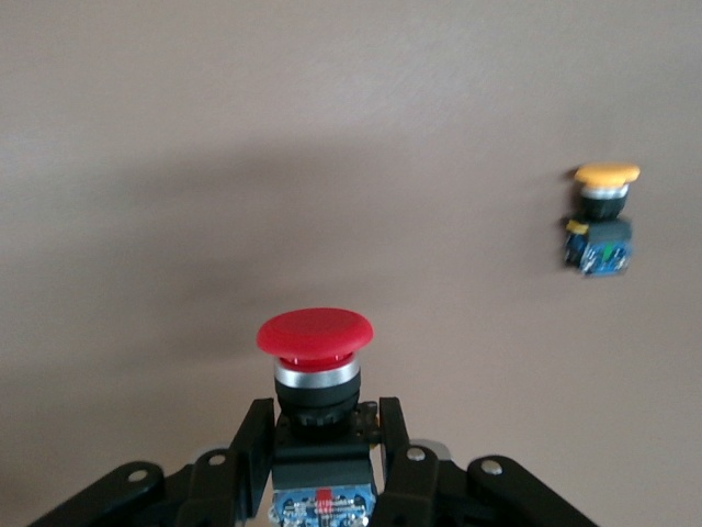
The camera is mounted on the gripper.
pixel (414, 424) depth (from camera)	377 millimeters
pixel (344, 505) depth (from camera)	139 millimeters
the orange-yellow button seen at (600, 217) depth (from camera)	299 millimeters
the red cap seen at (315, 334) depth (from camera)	137 millimeters
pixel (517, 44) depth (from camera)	284 millimeters
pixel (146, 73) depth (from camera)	278 millimeters
